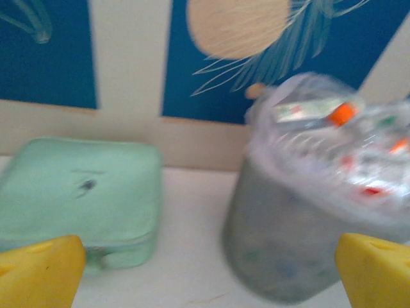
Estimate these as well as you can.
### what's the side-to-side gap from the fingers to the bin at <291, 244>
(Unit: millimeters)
About 101 mm right.

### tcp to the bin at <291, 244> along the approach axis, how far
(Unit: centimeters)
About 15.6 cm.

